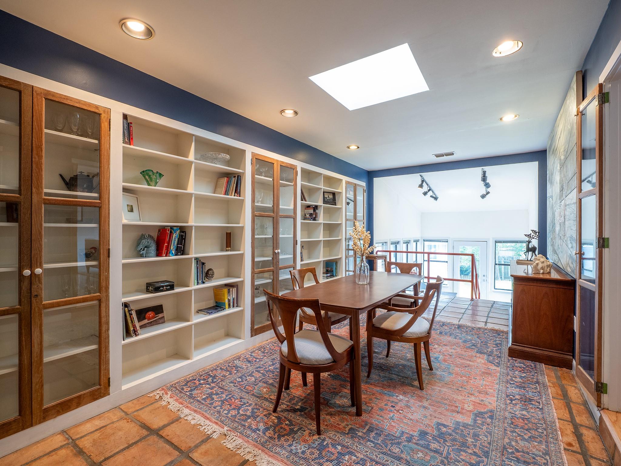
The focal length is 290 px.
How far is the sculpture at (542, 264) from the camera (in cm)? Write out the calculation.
Edges: (532, 264), (552, 264)
Physical size ~ 21.6 cm
Size in the image = 552 - 532 = 20 px
Distance from the camera = focal length * physical size / size in the image = 290 * 21.6 / 20 = 313.2 cm
